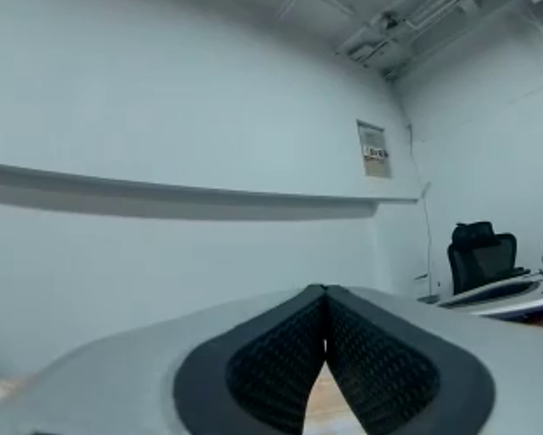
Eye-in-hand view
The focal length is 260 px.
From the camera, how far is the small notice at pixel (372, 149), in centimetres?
211.9
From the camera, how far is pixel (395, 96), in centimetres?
249.1
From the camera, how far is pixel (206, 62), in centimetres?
146.9
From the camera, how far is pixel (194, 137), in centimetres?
139.9
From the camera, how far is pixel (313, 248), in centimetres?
182.1
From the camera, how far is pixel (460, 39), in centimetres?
178.6
